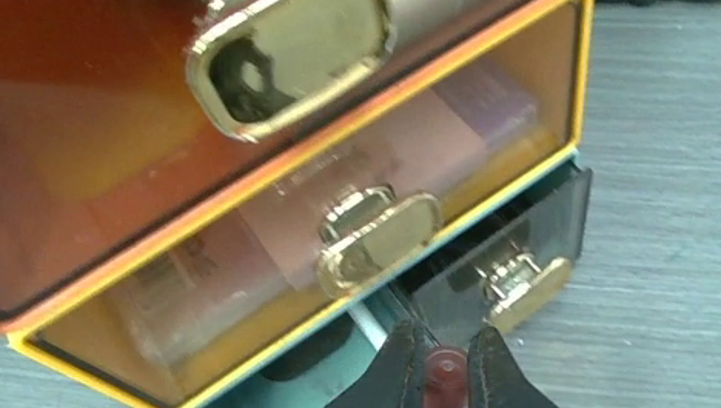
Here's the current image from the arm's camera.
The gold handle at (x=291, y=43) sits 12 centimeters from the camera.
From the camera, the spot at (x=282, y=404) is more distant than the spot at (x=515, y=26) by 11 centimeters.
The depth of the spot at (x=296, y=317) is 21 centimeters.
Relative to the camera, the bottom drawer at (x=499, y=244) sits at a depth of 23 centimeters.
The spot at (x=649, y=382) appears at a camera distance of 25 centimeters.
